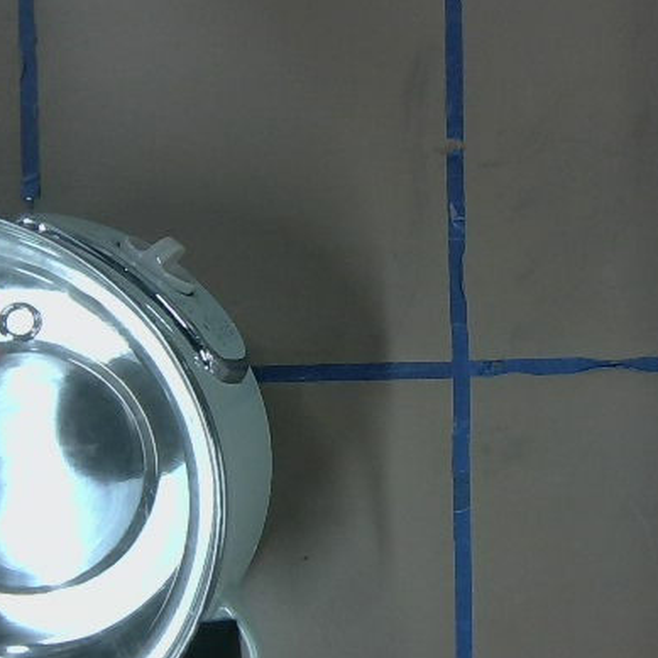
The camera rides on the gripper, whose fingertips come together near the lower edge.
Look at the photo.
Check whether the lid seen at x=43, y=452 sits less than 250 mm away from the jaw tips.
No
